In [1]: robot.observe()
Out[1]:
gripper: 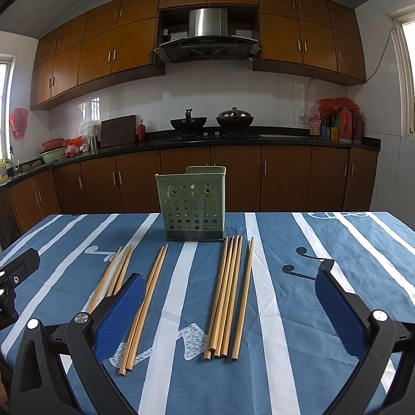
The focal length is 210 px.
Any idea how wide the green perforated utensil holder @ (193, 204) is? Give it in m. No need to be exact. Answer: 0.13
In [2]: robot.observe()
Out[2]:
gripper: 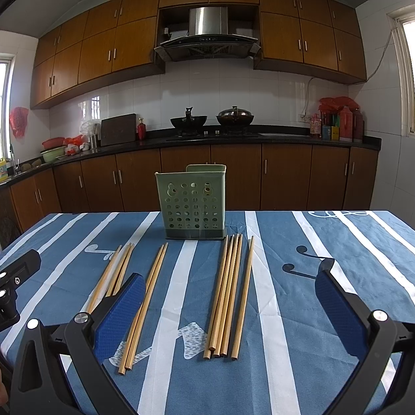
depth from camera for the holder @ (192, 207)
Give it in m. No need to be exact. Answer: 0.39
